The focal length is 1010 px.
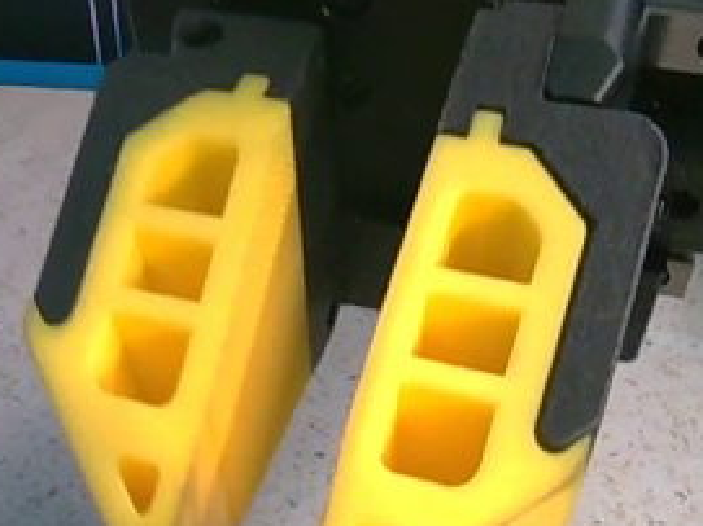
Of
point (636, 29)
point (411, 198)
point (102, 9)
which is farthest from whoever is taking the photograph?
point (102, 9)

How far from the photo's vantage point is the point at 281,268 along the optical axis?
13.3cm

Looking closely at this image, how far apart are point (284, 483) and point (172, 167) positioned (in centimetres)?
27.2

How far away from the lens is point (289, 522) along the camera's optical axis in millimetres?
362

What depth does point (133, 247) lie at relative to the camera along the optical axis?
12.0 centimetres

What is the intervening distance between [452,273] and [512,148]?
0.017m

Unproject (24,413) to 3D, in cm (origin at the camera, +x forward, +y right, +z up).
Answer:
(41.3, -13.8, -6.4)

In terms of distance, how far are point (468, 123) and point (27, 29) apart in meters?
0.740

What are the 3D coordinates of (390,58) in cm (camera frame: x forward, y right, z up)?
(14.1, 0.5, 2.8)

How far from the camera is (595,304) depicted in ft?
0.366

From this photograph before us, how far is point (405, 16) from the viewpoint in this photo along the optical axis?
13.6 centimetres

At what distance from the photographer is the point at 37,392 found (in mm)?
425

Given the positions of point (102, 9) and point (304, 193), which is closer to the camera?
point (304, 193)

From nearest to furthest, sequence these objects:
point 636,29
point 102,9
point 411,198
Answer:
1. point 636,29
2. point 411,198
3. point 102,9

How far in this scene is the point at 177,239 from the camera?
0.120 meters

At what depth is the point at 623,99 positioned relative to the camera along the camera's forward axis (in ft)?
0.418

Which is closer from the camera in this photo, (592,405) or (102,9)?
(592,405)

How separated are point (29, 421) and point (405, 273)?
1.089 ft

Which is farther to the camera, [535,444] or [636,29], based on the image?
[636,29]

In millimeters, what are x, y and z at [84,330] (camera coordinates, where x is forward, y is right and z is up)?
(115, -31, -8)

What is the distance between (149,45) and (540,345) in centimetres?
7.5

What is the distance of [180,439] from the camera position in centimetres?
11.1

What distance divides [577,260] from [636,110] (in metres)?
0.048
